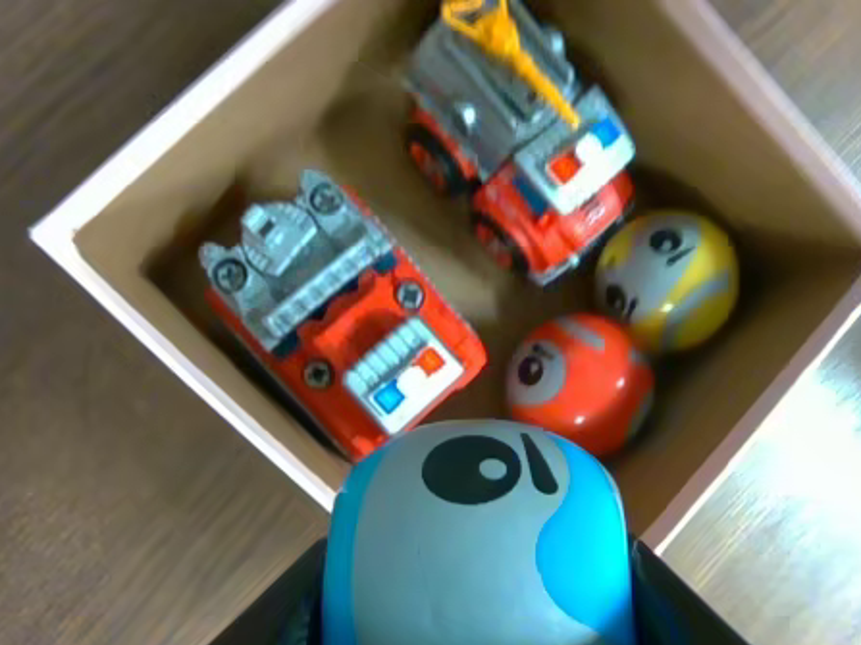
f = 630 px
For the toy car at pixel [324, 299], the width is 8.7 centimeters.
